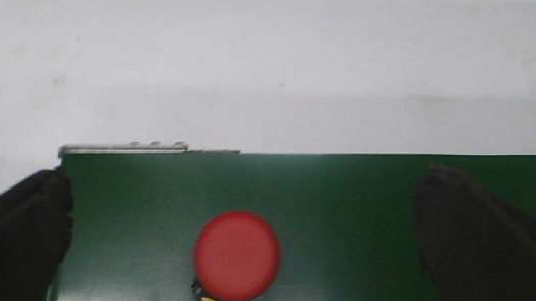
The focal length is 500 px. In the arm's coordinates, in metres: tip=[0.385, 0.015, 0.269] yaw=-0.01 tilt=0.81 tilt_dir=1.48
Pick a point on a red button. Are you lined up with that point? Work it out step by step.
Red button: pixel (238, 256)
Going straight down, the gripper lands at: (212, 282)
Offset right in the picture ~ 0.012 m
Offset up in the picture ~ 0.011 m
Picture right, in the arm's axes = (cos(yaw), sin(yaw)) = (cos(-0.01), sin(-0.01)) = (1.000, -0.010)
Picture up, in the arm's axes = (-sin(yaw), cos(yaw)) = (0.010, 1.000)
Move = offset right * picture right + offset up * picture up = 0.012 * (1.000, -0.010) + 0.011 * (0.010, 1.000) = (0.012, 0.011) m
Target = tip + move = (0.385, 0.015) + (0.012, 0.011) = (0.397, 0.026) m
Distance to move = sqrt(0.012**2 + 0.011**2) = 0.016 m
Lined up (within 0.02 m)? 0.016 < 0.02, so yes
